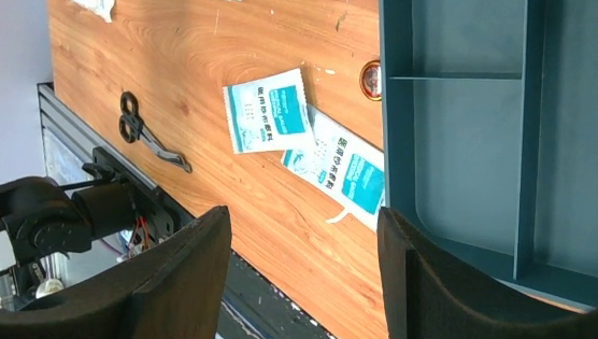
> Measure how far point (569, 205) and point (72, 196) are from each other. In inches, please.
20.3 inches
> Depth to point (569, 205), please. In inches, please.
9.0 inches
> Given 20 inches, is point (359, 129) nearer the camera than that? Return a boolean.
true
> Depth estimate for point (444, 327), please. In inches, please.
2.6 inches
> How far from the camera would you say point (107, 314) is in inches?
2.6 inches
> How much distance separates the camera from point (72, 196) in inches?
21.7 inches
